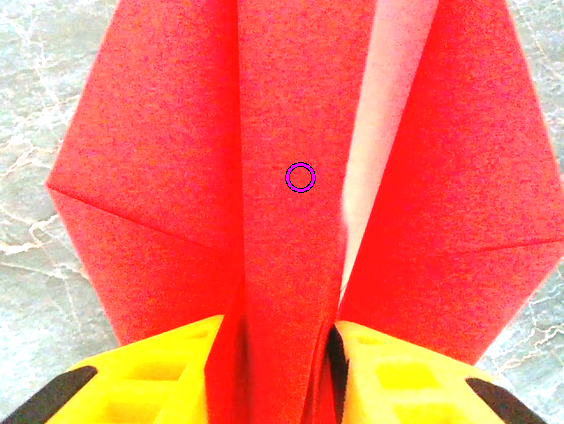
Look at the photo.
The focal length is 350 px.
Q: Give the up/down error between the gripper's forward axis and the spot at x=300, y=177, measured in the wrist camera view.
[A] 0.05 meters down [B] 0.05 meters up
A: [B] 0.05 meters up
